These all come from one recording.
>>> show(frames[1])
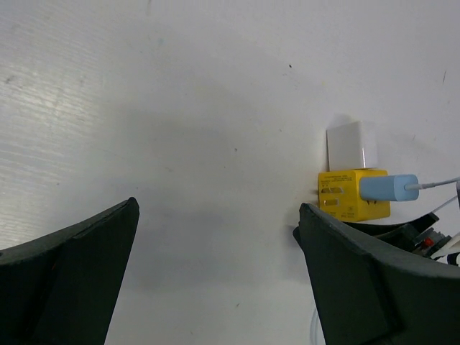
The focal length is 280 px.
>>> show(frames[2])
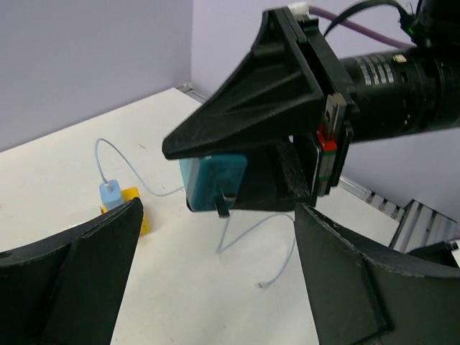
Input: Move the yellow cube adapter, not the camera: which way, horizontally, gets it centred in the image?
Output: Right.
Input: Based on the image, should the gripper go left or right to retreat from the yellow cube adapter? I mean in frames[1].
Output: Left.
